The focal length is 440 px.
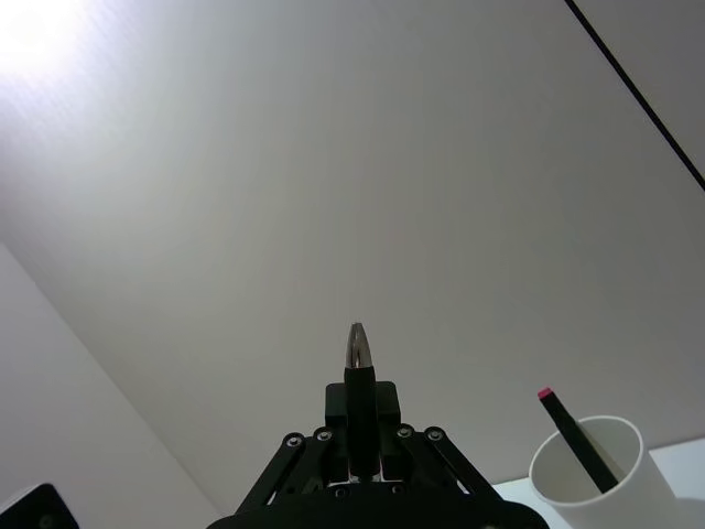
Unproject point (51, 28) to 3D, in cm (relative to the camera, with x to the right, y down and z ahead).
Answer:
(-38.8, -30.9, 56.0)

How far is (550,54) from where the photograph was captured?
1.137 feet

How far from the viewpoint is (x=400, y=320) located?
514 millimetres

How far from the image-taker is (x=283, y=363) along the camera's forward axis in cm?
62.8

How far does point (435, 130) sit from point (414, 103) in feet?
0.106

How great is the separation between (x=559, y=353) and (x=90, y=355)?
798 millimetres

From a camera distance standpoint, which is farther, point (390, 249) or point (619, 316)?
point (390, 249)

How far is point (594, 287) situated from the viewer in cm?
39.9

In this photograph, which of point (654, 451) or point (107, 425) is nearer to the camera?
point (654, 451)

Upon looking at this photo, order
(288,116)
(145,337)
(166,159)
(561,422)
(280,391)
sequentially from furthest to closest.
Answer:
(145,337)
(280,391)
(166,159)
(288,116)
(561,422)

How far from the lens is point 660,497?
283 mm

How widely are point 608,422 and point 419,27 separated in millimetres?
364

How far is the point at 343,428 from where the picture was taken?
0.153 meters

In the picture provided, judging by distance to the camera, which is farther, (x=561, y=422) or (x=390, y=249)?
(x=390, y=249)

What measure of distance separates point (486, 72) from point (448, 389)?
1.145ft

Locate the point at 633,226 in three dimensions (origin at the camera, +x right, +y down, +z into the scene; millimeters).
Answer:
(242, -33, 366)

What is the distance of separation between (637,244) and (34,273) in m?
0.987

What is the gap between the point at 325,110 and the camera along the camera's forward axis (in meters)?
0.448

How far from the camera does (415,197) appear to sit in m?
0.447

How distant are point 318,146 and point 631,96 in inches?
11.25

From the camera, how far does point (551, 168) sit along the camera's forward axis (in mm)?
379

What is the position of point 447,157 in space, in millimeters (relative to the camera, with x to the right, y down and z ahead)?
(94, -104, 416)

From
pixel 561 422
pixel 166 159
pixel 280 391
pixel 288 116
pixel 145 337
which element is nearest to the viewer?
pixel 561 422
